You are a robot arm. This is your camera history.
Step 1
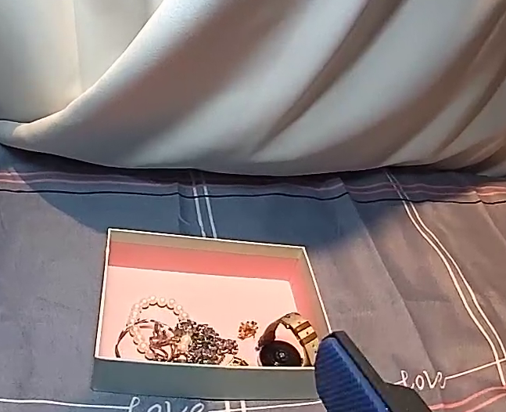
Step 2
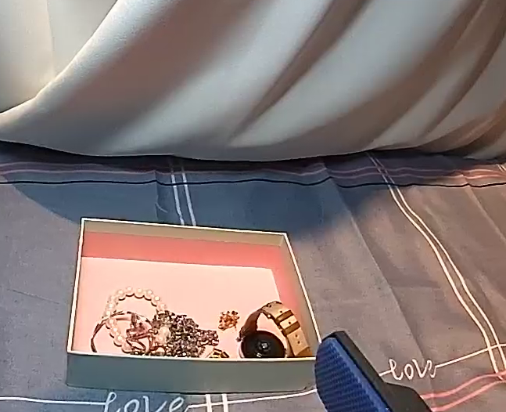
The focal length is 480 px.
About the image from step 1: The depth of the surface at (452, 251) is 0.612 m.
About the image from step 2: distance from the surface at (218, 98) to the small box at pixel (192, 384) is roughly 0.266 m
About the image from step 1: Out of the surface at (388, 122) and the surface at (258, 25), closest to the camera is the surface at (258, 25).
